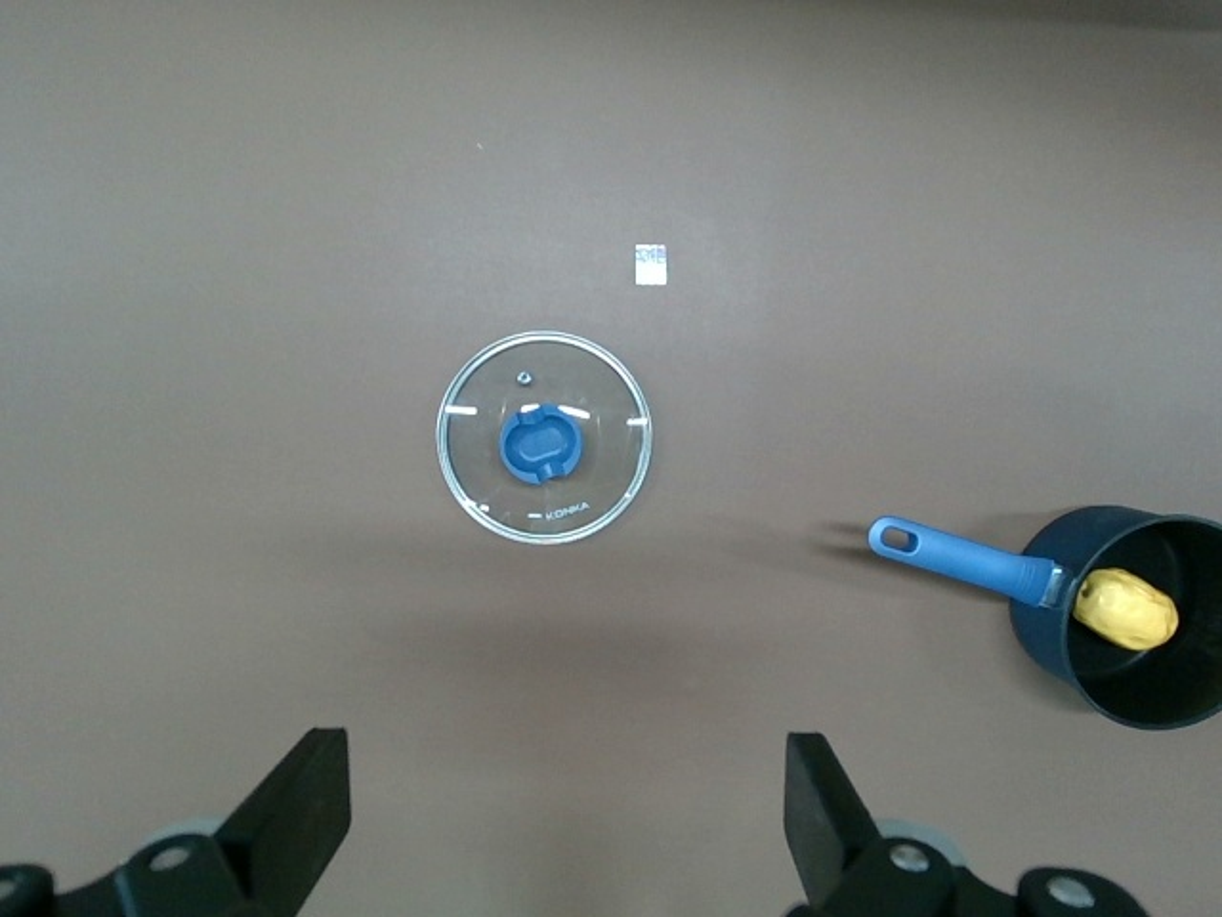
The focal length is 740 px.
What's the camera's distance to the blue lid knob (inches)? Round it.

22

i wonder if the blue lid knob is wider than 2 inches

yep

